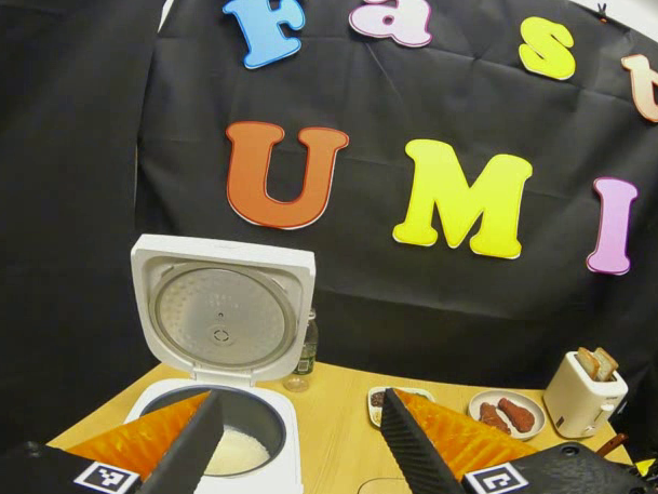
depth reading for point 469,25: 68.0cm.
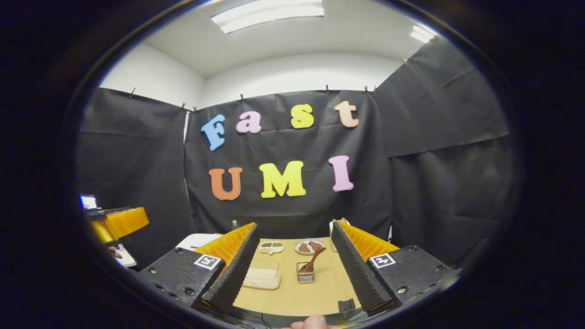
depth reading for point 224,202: 112.5cm.
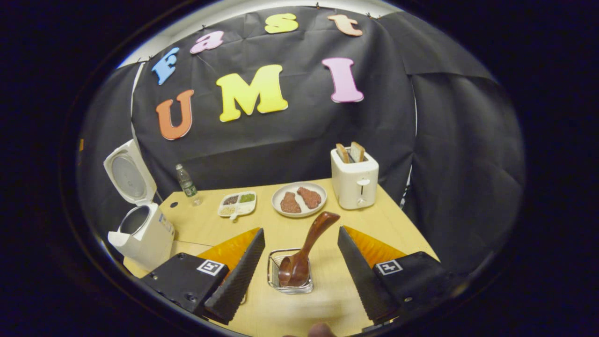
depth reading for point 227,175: 75.8cm.
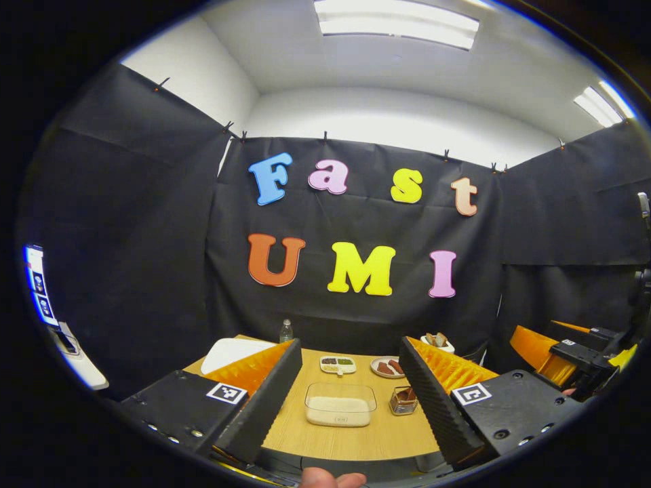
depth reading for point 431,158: 106.6cm.
